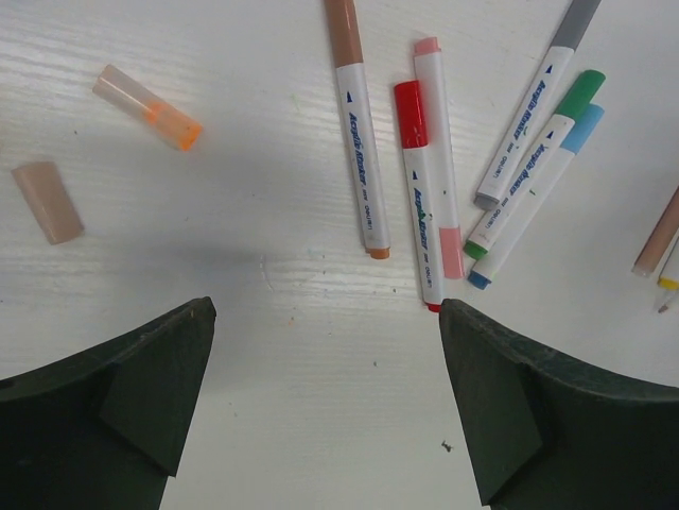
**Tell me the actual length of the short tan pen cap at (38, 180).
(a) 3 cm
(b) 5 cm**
(a) 3 cm

